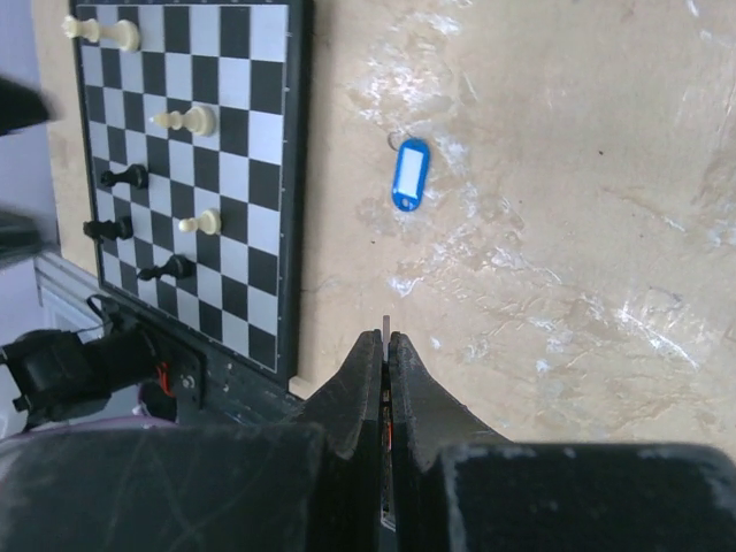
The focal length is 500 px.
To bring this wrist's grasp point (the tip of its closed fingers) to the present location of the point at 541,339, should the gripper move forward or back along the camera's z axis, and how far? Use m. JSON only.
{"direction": "forward", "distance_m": 0.155}

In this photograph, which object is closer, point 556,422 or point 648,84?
point 648,84

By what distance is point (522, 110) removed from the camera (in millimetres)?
279

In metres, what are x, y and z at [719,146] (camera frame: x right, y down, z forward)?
(0.166, -0.061, 0.227)

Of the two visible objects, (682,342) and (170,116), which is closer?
(682,342)

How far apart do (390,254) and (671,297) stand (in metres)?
0.179

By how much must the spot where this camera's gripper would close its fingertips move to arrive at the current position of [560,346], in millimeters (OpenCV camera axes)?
(112, 15, 149)

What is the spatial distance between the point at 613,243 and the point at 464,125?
112 millimetres

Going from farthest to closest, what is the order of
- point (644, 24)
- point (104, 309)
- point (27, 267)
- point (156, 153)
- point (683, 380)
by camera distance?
point (27, 267) → point (104, 309) → point (156, 153) → point (683, 380) → point (644, 24)

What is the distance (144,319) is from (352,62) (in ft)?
1.251

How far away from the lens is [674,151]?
0.238 meters

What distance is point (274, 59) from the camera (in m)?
0.357

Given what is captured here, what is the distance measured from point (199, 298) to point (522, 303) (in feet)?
1.019

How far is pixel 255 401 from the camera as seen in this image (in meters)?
0.495

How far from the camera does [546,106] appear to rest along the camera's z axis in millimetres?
271

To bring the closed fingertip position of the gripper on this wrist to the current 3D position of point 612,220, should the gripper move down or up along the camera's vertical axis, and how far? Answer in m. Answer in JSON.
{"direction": "up", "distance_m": 0.058}

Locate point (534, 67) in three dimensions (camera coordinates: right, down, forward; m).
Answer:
(0.091, -0.114, 0.270)

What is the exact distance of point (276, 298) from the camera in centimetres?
41.4

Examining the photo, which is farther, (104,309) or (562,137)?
(104,309)

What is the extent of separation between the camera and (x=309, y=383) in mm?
445

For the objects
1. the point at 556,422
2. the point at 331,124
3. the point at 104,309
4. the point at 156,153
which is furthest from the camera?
the point at 104,309

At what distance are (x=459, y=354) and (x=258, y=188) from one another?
20.1 cm

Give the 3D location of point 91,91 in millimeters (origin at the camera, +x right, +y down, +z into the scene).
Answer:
(-279, -186, 516)

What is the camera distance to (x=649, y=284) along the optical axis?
0.259 meters

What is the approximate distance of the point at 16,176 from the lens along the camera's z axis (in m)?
0.694

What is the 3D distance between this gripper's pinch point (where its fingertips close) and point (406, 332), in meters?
0.220
